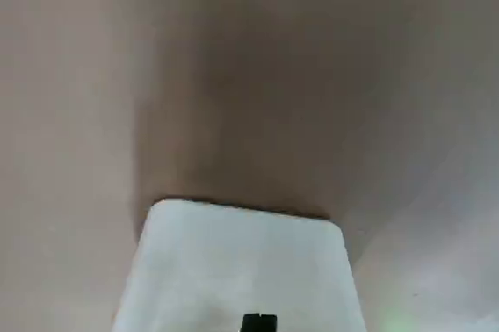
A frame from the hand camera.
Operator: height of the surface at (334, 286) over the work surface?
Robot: Its height is 5.5 cm.
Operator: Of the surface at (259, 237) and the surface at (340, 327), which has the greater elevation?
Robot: The surface at (340, 327) is higher.
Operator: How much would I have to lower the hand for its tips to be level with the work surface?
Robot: I'd estimate 8.9 cm.
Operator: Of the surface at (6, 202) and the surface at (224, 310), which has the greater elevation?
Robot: The surface at (224, 310) is higher.
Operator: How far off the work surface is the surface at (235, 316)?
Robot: Its height is 7.8 cm.
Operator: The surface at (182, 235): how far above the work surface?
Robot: Its height is 3.1 cm.
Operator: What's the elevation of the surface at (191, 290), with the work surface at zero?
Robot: It's 6.5 cm up.
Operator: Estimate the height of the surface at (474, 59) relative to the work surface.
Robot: Its height is 0.0 cm.
